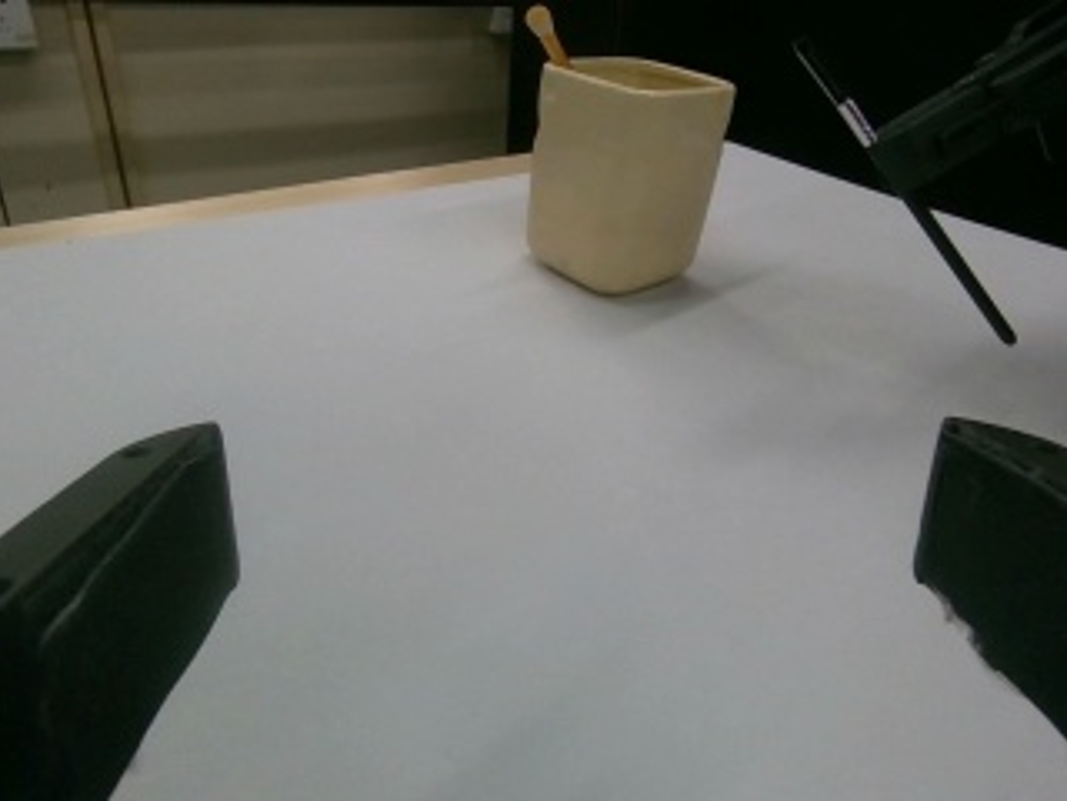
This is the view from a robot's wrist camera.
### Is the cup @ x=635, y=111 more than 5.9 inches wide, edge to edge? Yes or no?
No

